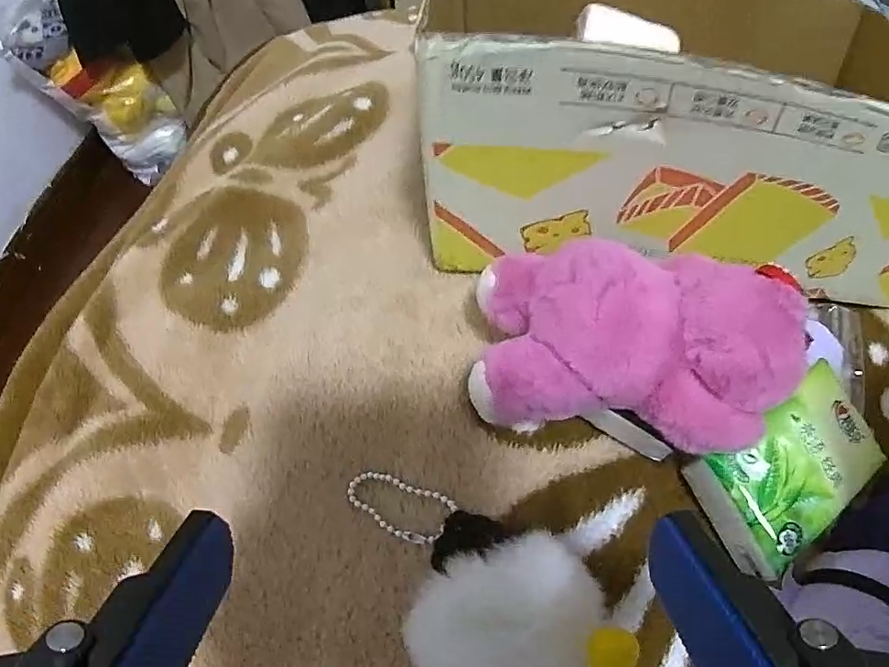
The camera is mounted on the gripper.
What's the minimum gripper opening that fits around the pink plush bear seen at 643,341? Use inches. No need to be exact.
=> 2in
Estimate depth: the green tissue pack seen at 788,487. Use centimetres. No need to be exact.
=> 17cm
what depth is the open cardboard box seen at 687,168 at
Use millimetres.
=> 178mm
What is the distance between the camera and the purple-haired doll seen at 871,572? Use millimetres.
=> 141mm
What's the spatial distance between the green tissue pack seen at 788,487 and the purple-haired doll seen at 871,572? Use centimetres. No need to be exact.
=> 5cm
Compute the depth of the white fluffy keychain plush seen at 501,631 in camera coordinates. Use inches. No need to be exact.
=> 6in
